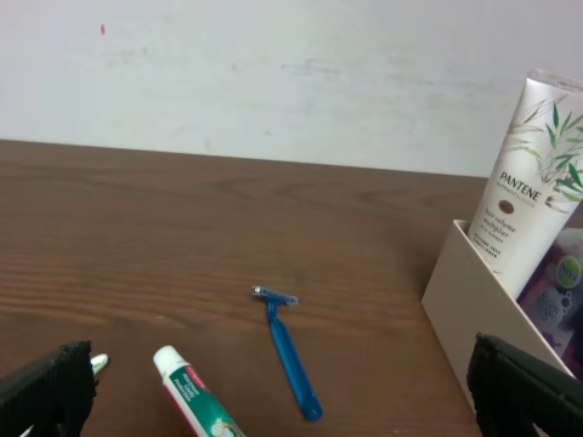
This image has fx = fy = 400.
1. If the tube near (575, 120) were pushed sideways until it fit snugly against the blue razor near (275, 299), which way would it travel in the photo, left or right?
(A) left
(B) right
(A) left
2. If you average the pixel positions of the blue razor near (275, 299) and the tube near (575, 120), is the result to the right or left of the tube near (575, 120)?
(A) left
(B) right
(A) left
